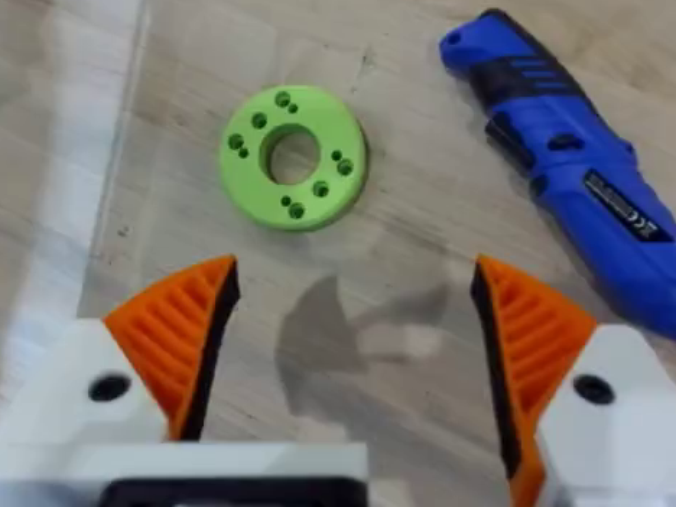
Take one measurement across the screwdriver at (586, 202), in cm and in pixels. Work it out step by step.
True size ≈ 4.8 cm
Edge pixels: (558, 223), (638, 165)
Apparent size = √((638 − 558)² + (223 − 165)²) = 99 px
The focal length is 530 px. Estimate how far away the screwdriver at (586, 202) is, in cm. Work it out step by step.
Distance from the camera = focal length × true size ÷ apparent size = 530 × 4.8 ÷ 99 = 25.7 cm
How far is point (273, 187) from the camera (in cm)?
31.5
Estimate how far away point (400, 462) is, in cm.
30.6
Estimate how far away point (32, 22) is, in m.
0.373
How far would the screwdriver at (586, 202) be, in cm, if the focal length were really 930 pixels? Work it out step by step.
Distance from the camera = focal length × true size ÷ apparent size = 930 × 4.8 ÷ 99 = 45.1 cm
